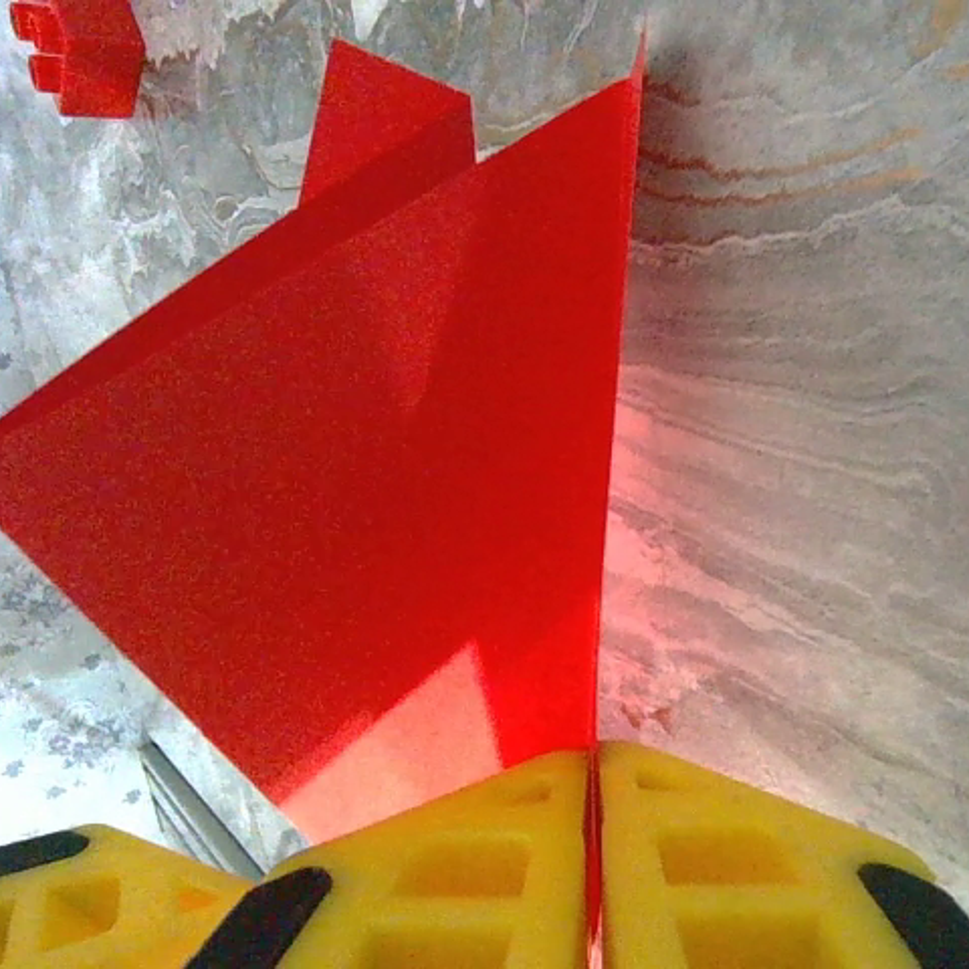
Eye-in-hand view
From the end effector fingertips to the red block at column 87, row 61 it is 0.233 meters.
